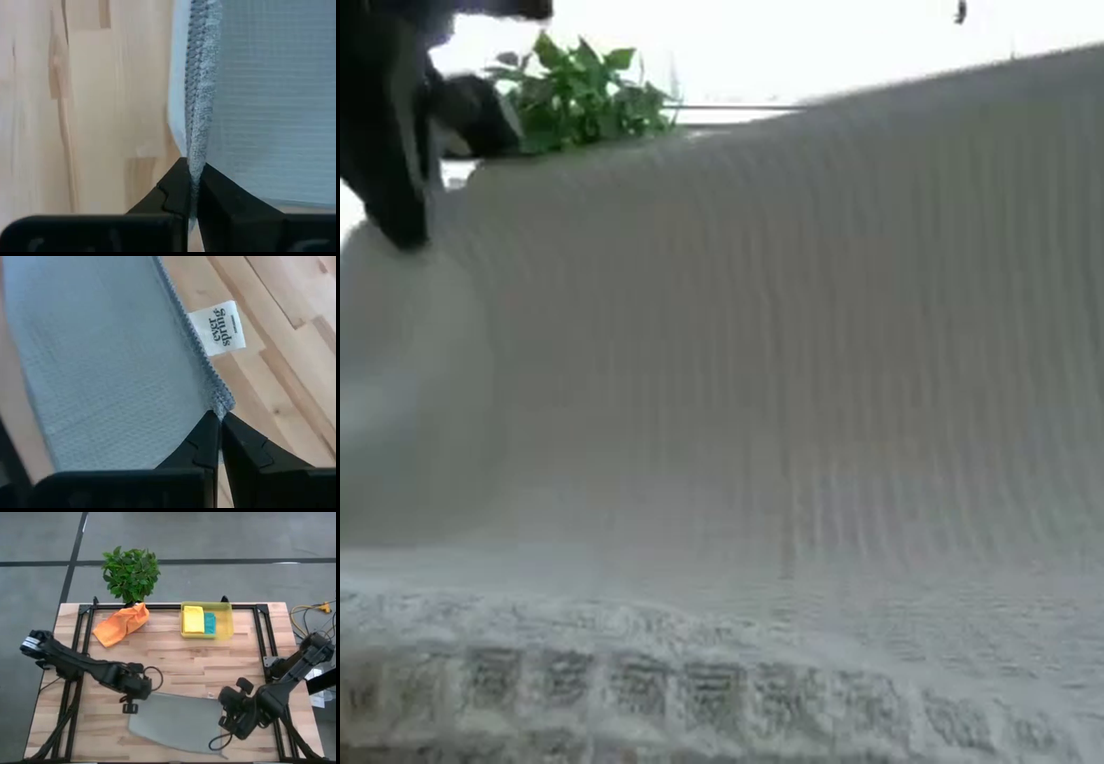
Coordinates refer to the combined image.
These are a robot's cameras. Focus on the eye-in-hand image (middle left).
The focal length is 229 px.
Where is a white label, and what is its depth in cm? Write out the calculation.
Location: (218, 326)
Endpoints: (211, 306), (223, 352)
Size in pixels = √((223 - 211)² + (352 - 306)²) = 48 px
Physical size ≈ 6.3 cm
Distance from the camera = focal length × physical size / size in pixels = 229 × 6.3 / 48 = 30.1 cm
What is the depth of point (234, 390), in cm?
27.9
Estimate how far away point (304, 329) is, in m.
0.292
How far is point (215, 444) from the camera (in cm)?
7.2
